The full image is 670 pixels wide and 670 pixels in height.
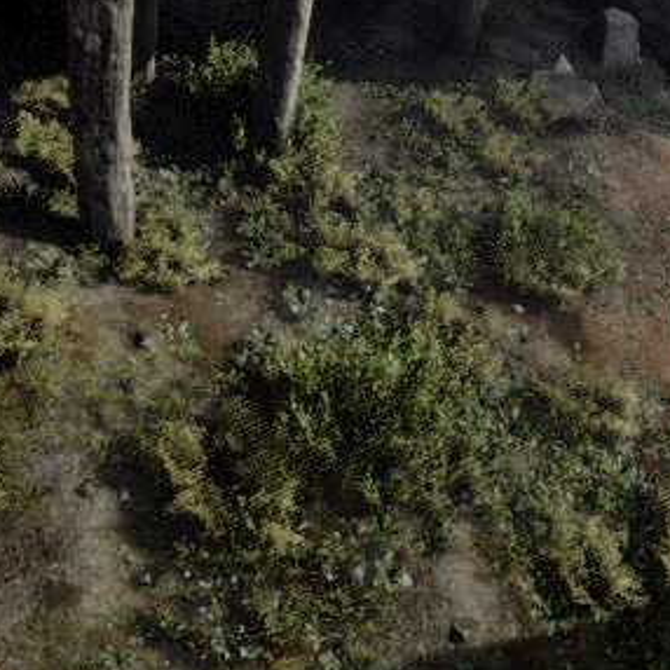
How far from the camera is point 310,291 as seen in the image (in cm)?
709

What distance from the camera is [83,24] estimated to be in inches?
228

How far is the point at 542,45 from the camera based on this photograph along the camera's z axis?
1253cm

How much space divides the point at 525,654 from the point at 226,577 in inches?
80.2

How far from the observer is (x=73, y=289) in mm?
6471

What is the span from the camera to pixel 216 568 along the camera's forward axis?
497 cm

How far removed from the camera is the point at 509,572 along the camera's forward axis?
5.21 m

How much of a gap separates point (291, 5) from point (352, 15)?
16.6 feet

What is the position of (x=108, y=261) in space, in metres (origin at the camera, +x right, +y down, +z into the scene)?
(-1.89, -0.62, 6.81)

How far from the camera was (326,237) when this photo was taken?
24.4ft

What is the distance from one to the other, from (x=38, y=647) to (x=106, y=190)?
371cm

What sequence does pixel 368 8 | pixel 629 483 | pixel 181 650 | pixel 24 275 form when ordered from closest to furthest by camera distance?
1. pixel 181 650
2. pixel 629 483
3. pixel 24 275
4. pixel 368 8

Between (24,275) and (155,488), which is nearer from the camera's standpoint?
(155,488)

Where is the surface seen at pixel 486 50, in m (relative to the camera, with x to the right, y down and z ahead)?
(2.43, -4.47, 11.74)

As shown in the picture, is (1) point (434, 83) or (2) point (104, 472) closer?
(2) point (104, 472)

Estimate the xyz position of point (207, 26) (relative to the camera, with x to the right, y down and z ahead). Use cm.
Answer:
(-156, -393, 1006)

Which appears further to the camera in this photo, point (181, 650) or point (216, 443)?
point (216, 443)

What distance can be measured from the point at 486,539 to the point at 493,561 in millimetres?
176

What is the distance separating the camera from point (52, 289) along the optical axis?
20.0 ft

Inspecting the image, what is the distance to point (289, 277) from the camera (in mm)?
7181

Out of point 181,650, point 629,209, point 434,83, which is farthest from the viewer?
point 434,83

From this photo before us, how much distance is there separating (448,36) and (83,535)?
9562 millimetres

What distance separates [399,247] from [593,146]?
13.8ft
